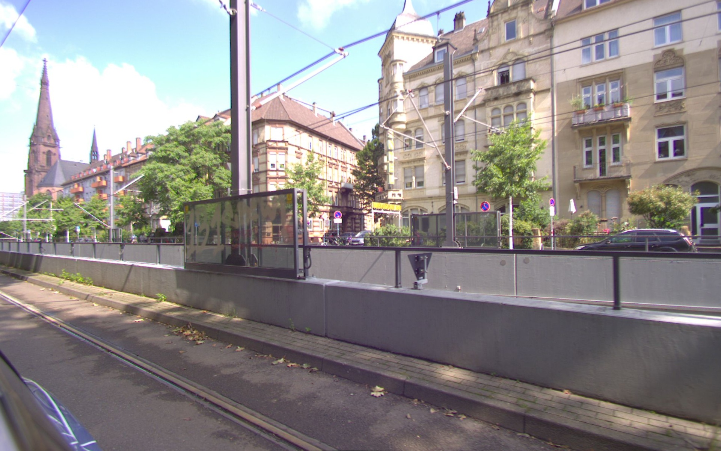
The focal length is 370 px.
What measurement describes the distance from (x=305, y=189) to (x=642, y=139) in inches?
1082

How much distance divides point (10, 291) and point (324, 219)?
31.2 meters

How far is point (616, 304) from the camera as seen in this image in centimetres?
927

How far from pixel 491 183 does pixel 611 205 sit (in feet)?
37.8

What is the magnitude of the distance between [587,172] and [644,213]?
697 cm

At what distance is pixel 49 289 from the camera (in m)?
10.4

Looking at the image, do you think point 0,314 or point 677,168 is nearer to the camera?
point 0,314

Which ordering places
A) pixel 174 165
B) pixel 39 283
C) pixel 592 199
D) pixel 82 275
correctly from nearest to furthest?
1. pixel 82 275
2. pixel 39 283
3. pixel 592 199
4. pixel 174 165

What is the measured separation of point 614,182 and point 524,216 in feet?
19.5

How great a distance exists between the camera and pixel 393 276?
13.4 meters

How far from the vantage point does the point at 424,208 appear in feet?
111

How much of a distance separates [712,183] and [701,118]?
3.84 metres

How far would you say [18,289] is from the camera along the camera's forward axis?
10.9 meters

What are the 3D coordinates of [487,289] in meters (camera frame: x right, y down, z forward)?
(3.99, 1.89, 11.23)

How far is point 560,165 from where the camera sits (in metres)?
27.0

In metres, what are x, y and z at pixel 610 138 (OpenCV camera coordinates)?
(17.23, -5.63, 25.24)

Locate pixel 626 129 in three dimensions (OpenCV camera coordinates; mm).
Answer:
(17682, -6011, 24344)

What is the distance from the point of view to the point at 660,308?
8733mm

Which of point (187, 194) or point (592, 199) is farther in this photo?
point (187, 194)

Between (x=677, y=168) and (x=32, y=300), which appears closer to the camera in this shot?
(x=32, y=300)

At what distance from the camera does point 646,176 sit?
23.9 metres

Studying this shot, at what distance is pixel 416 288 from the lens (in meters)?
12.8

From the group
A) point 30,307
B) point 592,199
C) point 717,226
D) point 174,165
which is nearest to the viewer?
point 30,307
